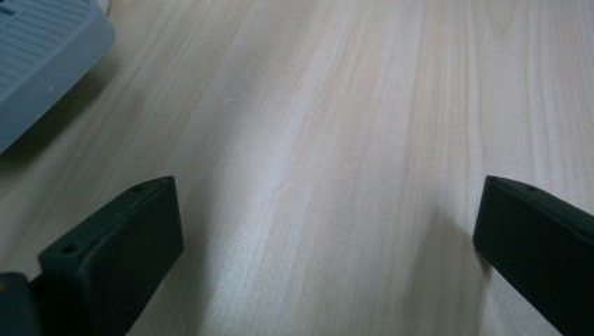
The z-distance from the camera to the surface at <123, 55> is 13 cm.
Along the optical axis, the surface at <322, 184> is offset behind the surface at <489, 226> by 3 cm.
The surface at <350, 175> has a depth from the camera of 11 cm.
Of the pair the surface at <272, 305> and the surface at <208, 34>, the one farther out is the surface at <208, 34>.
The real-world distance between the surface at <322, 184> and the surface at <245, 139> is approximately 3 cm.
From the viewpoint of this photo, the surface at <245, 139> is 12 cm away.
